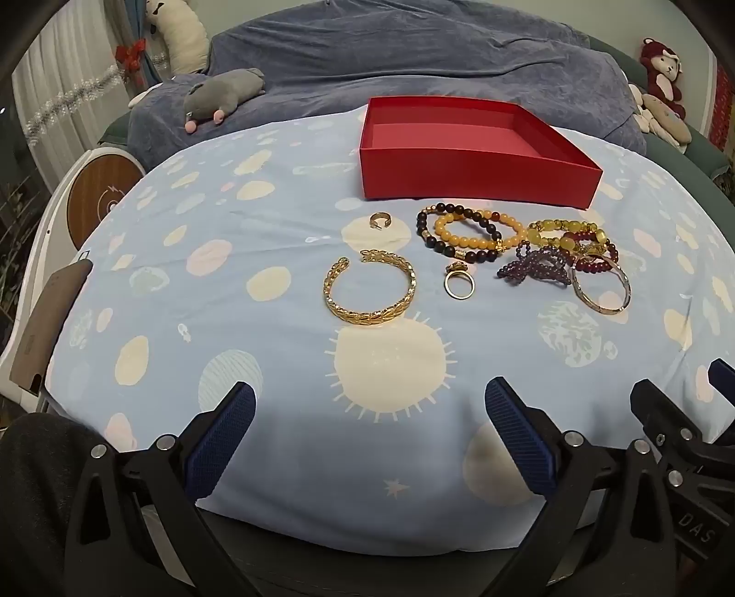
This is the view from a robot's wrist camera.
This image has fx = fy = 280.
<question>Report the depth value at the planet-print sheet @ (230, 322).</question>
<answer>17.6 centimeters</answer>
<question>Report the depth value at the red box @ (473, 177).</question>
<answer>21.7 centimeters</answer>
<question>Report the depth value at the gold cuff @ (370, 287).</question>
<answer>18.2 centimeters</answer>
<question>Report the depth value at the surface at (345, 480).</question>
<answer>11.2 centimeters</answer>
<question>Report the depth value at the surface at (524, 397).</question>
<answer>12.7 centimeters</answer>
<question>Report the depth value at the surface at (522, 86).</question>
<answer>81.0 centimeters</answer>
